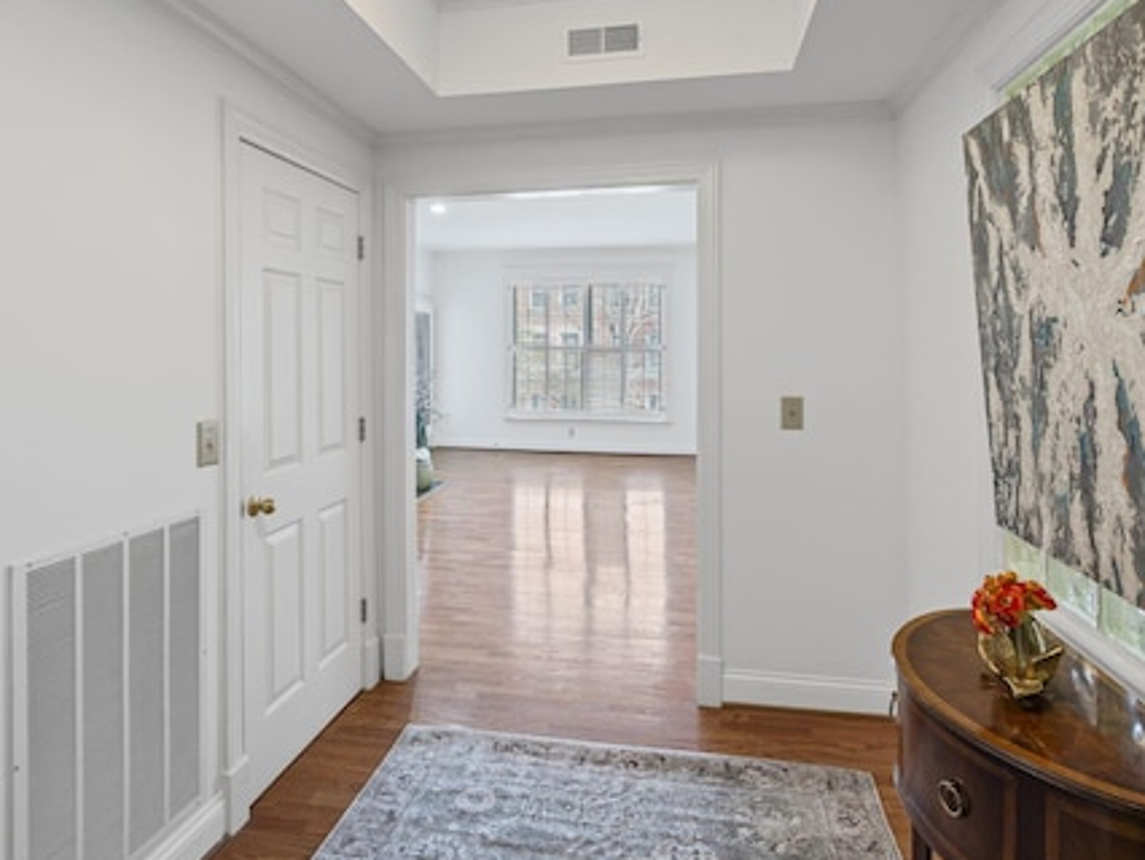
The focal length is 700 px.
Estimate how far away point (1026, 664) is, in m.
1.264
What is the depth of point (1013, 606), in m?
1.281
